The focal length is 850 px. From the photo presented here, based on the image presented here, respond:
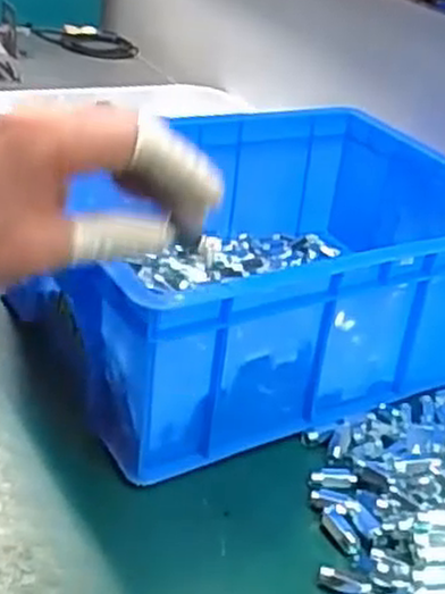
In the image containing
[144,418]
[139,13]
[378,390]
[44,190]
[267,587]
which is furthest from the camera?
[139,13]

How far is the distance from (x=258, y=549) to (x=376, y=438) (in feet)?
0.377

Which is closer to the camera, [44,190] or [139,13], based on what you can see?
[44,190]

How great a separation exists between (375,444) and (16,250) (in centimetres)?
28.2

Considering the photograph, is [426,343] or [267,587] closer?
[267,587]

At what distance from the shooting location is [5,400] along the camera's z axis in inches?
22.75

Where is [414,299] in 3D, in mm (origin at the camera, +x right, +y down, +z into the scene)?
(127, 1, 556)

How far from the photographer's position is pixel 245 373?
0.517m

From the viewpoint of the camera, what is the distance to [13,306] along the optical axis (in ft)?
2.030

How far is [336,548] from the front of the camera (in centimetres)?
47.2

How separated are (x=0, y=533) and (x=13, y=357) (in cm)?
16.0

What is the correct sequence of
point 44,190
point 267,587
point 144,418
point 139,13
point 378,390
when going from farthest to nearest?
point 139,13, point 378,390, point 144,418, point 267,587, point 44,190

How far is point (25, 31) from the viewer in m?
1.143

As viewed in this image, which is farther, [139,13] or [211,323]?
[139,13]

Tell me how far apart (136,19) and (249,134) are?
515mm

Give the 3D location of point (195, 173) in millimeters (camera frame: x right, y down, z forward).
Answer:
(-12, -54, 374)

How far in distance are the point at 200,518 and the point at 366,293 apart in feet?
0.539

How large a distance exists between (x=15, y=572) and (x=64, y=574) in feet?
0.079

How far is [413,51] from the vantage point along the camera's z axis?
730mm

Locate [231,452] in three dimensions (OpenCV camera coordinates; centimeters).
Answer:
(0.6, 9.4, 52.6)

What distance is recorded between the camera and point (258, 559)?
18.50 inches

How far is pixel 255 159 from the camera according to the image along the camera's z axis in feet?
2.417

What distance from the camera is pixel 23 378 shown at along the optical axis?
0.592 meters
